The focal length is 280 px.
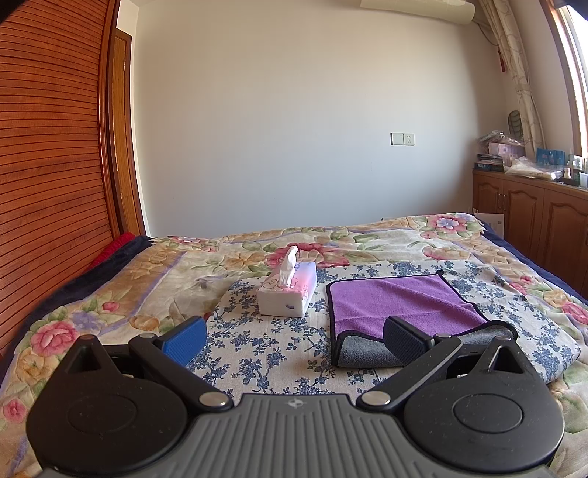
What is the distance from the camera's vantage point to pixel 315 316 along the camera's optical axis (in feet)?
1.63

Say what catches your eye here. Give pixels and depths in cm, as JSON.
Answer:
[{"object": "tissue box", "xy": [289, 292], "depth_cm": 48.9}, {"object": "floral quilt", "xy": [368, 239], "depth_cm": 98.9}, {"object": "blue-flowered sheet", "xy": [257, 342], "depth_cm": 42.6}, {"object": "towel", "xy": [399, 307], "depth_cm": 48.0}]

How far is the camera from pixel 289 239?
40.98 inches

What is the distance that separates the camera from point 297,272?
1.849ft

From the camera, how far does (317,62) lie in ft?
5.11

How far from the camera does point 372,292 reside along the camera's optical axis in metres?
0.56

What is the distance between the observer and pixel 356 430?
47 millimetres

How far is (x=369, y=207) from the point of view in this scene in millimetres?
1823

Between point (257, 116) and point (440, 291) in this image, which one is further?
point (257, 116)

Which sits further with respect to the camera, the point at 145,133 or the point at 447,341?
the point at 145,133

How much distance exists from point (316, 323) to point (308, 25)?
1915mm

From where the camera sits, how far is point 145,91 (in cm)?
161.7

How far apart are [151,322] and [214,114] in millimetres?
1552

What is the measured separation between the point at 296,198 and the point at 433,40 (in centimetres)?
162.1

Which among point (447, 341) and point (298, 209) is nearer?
point (447, 341)

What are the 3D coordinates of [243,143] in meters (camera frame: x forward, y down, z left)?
(1.733, -0.637, 0.334)

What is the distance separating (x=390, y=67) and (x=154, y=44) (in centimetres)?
174.4

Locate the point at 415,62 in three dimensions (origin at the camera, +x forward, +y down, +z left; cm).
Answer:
(150.7, -125.6, -84.2)
